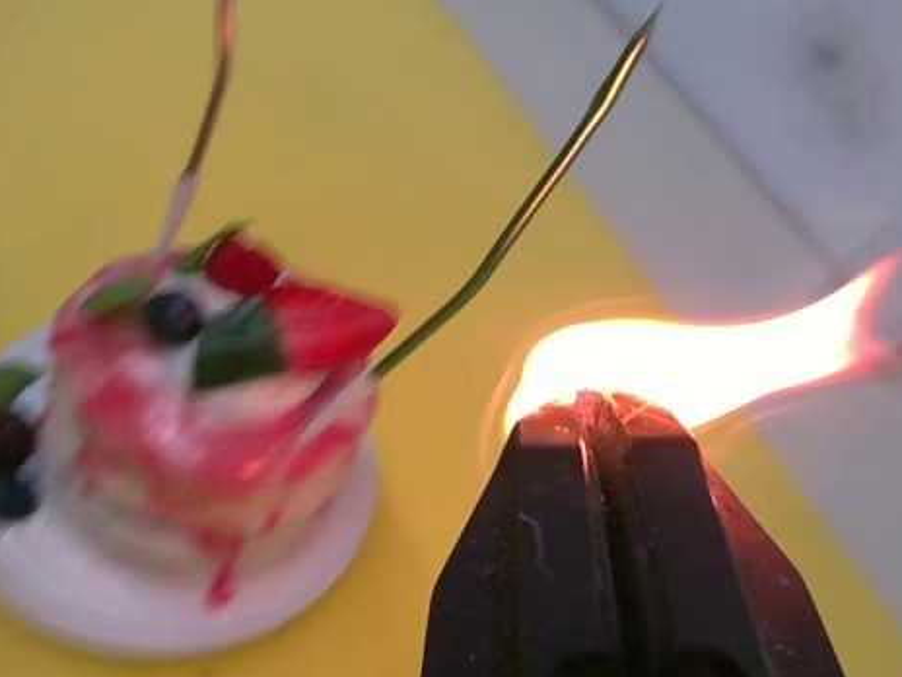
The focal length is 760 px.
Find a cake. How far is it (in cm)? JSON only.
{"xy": [214, 393], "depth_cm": 18.5}
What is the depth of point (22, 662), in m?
0.20
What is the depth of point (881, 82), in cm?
57.6
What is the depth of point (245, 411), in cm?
18.6
